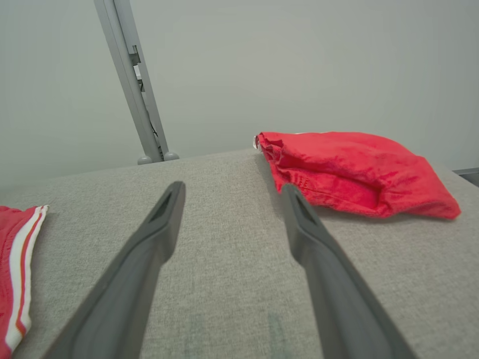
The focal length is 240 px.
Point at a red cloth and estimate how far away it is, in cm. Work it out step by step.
Position in the image: (356, 172)
Opposite edges: (272, 172), (437, 177)
Size in the image = sqrt((437 - 272)^2 + (177 - 172)^2) = 165 px
Actual size ≈ 14.9 cm
Distance from the camera = focal length * actual size / size in the image = 240 * 14.9 / 165 = 21.7 cm
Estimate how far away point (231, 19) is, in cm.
49.6
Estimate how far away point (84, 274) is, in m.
0.185
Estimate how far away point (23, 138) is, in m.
0.573
